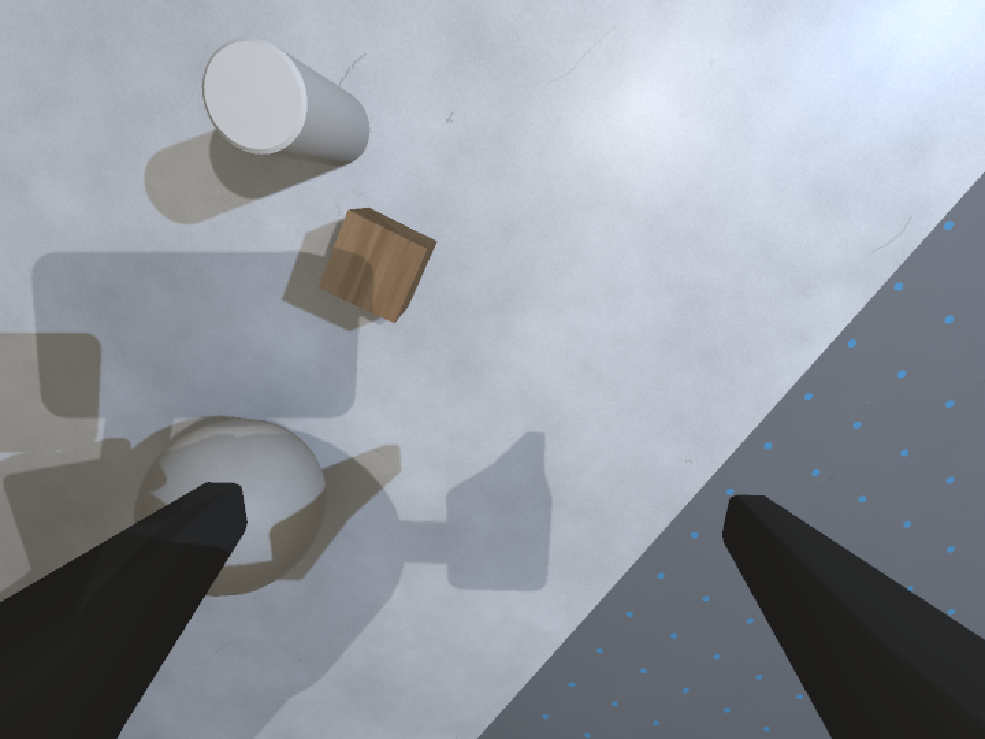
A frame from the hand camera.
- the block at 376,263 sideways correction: left 4 centimeters
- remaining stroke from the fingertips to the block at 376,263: 9 centimeters
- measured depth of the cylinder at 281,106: 13 centimeters
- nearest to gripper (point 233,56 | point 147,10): point 233,56
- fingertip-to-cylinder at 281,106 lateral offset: left 5 centimeters
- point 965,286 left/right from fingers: right 19 centimeters
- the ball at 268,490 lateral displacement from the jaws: left 8 centimeters
